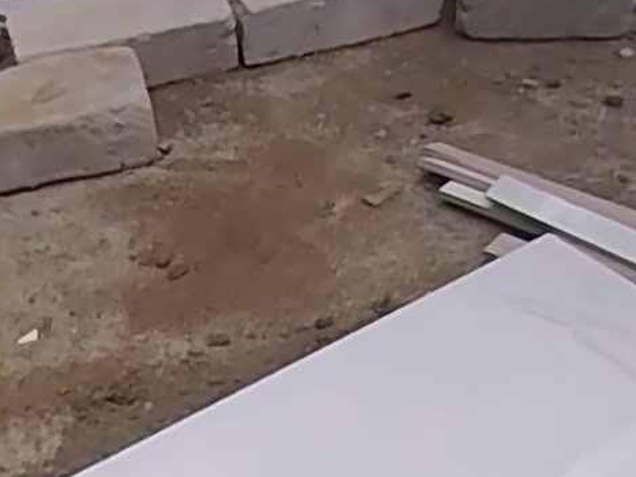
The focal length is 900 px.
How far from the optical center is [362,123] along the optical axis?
39.27 inches

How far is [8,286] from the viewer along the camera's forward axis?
31.57 inches

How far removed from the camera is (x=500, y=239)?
79.1 cm

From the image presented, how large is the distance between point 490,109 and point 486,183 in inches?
8.40

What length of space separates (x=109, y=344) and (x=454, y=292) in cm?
28.3

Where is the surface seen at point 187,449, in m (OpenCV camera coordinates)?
(-0.082, 0.132, 0.553)

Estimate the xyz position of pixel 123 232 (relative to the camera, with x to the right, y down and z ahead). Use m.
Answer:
(-0.189, -0.006, 0.853)

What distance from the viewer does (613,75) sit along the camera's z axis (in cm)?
108.3

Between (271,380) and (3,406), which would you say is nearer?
(271,380)

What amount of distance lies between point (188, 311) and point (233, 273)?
0.061 m

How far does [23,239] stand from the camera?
854mm

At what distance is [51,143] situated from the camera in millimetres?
886

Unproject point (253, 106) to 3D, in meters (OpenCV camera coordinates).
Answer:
(-0.075, -0.151, 1.028)

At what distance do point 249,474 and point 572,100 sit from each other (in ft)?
2.141

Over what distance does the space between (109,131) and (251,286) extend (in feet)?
0.828

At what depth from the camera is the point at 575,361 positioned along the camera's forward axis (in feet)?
1.987

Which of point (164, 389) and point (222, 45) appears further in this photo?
point (222, 45)

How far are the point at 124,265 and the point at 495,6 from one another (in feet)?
2.024

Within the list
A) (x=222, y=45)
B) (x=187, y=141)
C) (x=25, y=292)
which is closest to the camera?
(x=25, y=292)

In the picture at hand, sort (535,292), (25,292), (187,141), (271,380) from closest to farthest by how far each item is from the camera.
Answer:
1. (271,380)
2. (535,292)
3. (25,292)
4. (187,141)

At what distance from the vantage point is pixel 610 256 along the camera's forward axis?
73.3 cm

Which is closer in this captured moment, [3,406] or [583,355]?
[583,355]

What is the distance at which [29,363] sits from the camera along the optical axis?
0.721 m
